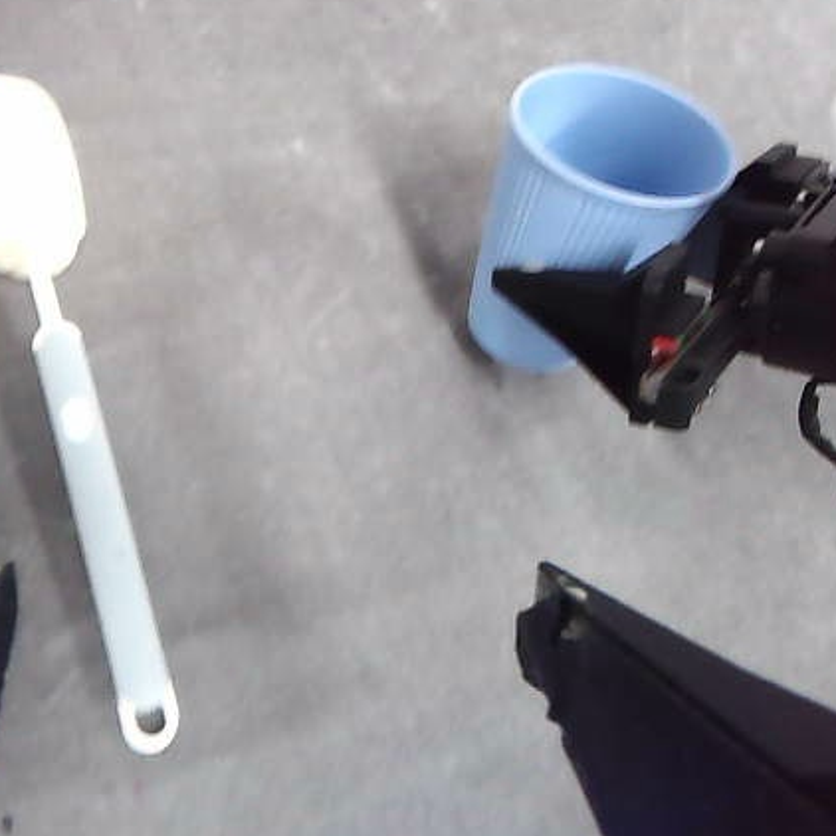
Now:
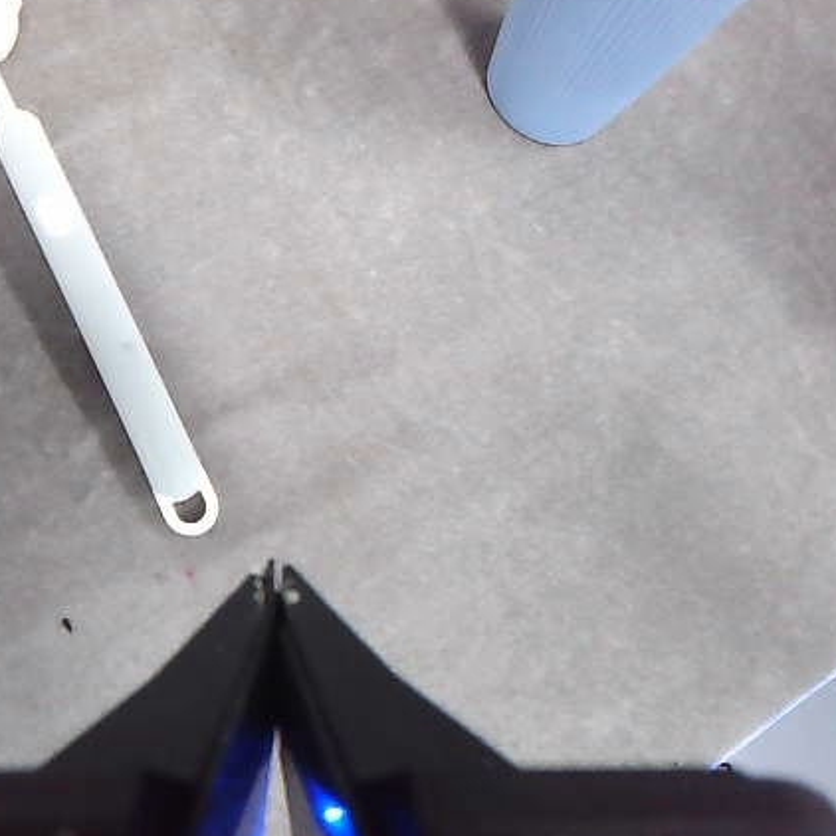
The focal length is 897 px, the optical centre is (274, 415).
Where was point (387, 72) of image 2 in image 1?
[391, 338]
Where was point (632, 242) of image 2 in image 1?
[594, 526]
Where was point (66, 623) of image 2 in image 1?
[6, 823]
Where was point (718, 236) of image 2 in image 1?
[671, 533]
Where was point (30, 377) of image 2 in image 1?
[21, 565]
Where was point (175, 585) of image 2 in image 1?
[121, 799]
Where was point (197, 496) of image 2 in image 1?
[158, 709]
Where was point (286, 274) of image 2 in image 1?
[276, 504]
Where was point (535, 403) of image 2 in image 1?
[492, 665]
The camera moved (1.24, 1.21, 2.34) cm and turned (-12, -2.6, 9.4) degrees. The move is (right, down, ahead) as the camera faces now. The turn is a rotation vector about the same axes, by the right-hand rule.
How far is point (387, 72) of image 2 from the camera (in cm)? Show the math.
In image 1: (391, 338)
Lens distortion: small
Without the rotation = (391, 338) rotated by (12, 2.6, -9.4) degrees = (408, 119)
Shift in y = 119 - 72 = 47 px
Pixels from centre = 119 - 415 = -296 px
Depth = (focal length * move down - pixels from centre * move ahead) / shift = (897 * 1.21 - (-296) * 2.34) / 47 = (1085.37 - (-692.64)) / 47 = 1778.01 / 47 = 37.8 cm
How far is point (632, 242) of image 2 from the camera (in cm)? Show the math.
In image 1: (594, 526)
Lens distortion: small
Without the rotation = (594, 526) rotated by (12, 2.6, -9.4) degrees = (640, 280)
Shift in y = 280 - 242 = 38 px
Pixels from centre = 280 - 415 = -135 px
Depth = (focal length * move down - pixels from centre * move ahead) / shift = (897 * 1.21 - (-135) * 2.34) / 38 = (1085.37 - (-315.9)) / 38 = 1401.27 / 38 = 36.9 cm
